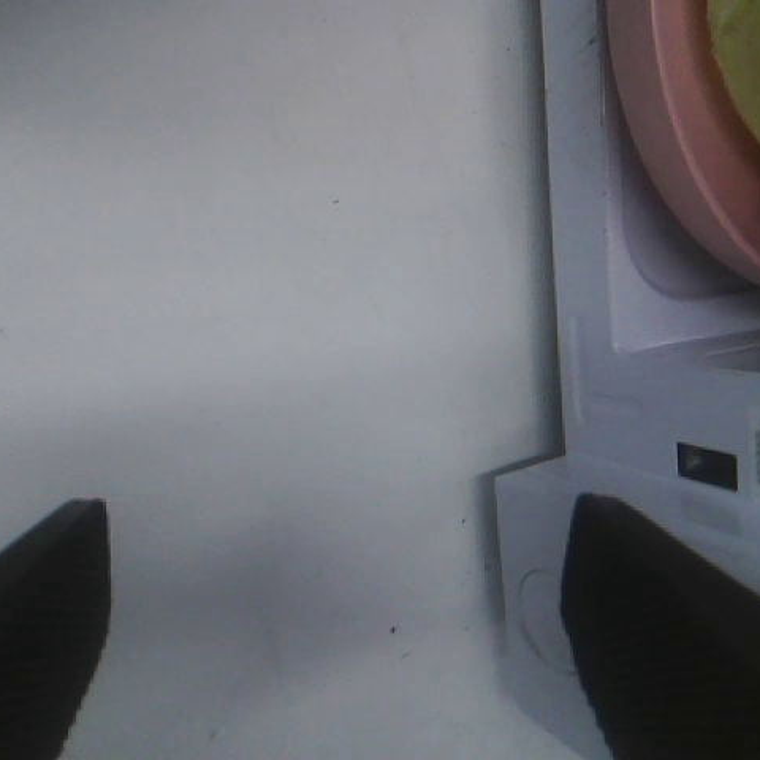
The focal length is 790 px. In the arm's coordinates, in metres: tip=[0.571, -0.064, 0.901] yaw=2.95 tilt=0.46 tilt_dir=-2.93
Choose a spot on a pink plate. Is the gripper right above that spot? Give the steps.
Pink plate: pixel (710, 201)
Where the gripper would land: (132, 363)
Error right in the image ≈ 0.160 m
Error up in the image ≈ 0.053 m
Image right, in the arm's axes = (cos(yaw), sin(yaw)) = (cos(2.95), sin(2.95)) = (-0.982, 0.190)
Image up, in the arm's axes = (-sin(yaw), cos(yaw)) = (-0.190, -0.982)
Move = error right * image right + error up * image up = 0.160 * (-0.982, 0.190) + 0.053 * (-0.190, -0.982) = (-0.167, -0.022) m
Target = tip + move = (0.571, -0.064) + (-0.167, -0.022) = (0.404, -0.086) m
Length of the move = sqrt((-0.167)^2 + (-0.022)^2) = 0.168 m
Lined up (within 0.02 m)? 0.168 >= 0.02, so no
